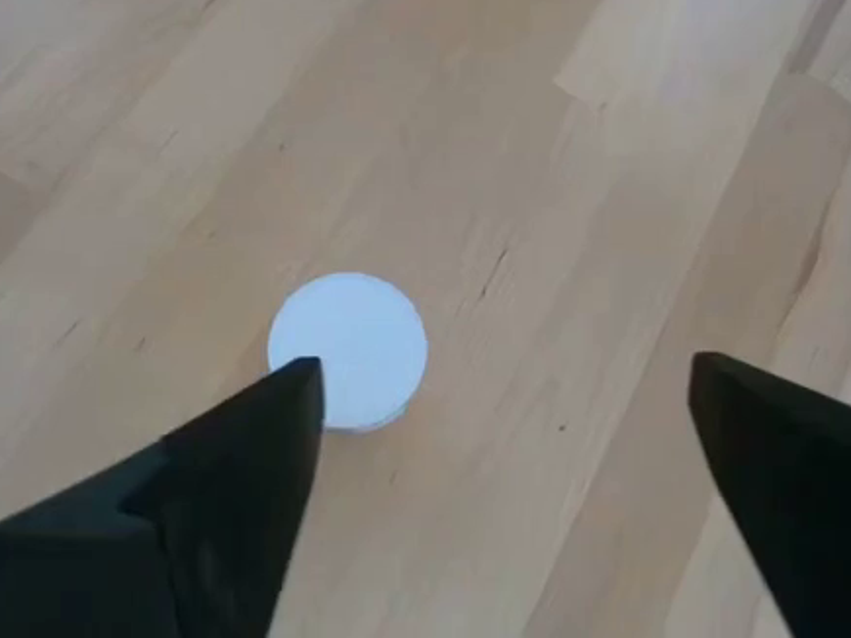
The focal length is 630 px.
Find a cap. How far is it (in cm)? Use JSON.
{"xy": [347, 349], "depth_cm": 17.9}
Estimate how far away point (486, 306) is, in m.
0.259
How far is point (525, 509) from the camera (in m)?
0.241
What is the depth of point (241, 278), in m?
0.246
